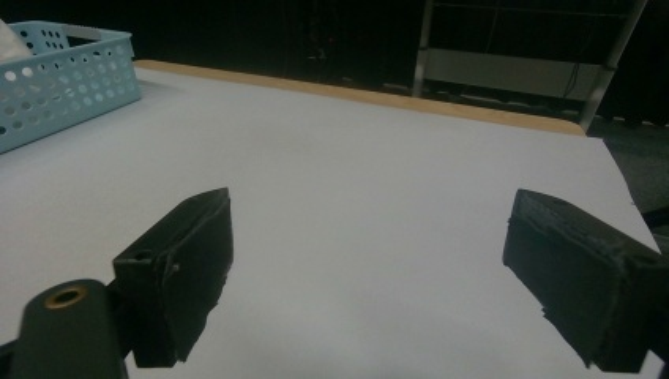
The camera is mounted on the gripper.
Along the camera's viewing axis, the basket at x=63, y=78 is 376 mm out.
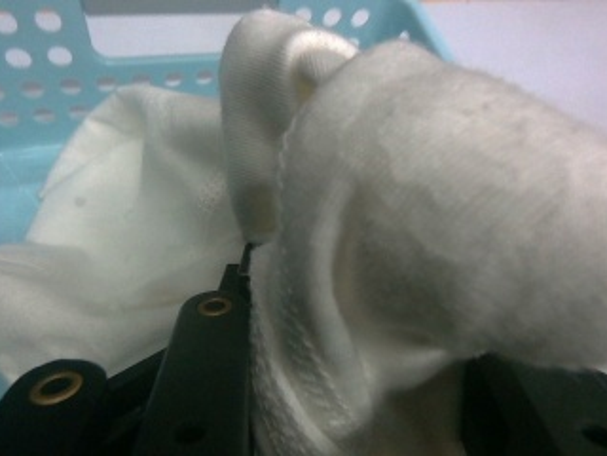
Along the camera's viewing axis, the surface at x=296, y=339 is 74 mm out.
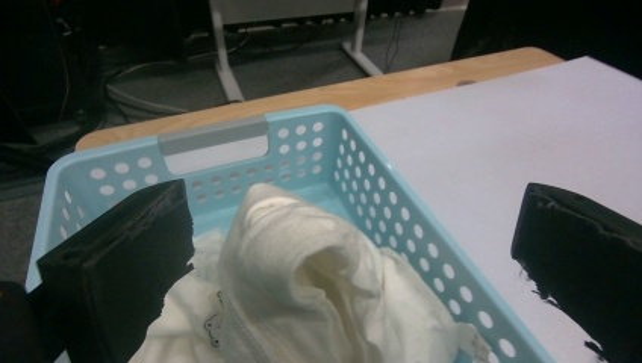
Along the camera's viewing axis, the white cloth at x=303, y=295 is 126 mm out.
